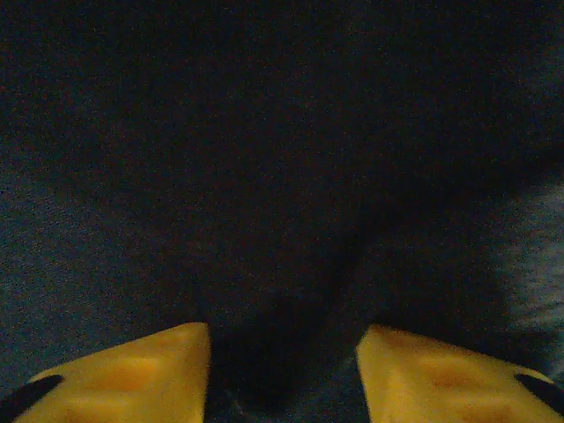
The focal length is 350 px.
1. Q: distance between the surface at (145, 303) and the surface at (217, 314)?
1.9 centimeters
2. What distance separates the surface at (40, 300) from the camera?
9.2 centimeters
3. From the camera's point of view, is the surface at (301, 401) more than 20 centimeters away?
nope
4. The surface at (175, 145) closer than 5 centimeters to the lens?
nope
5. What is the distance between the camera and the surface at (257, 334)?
9.2 centimeters
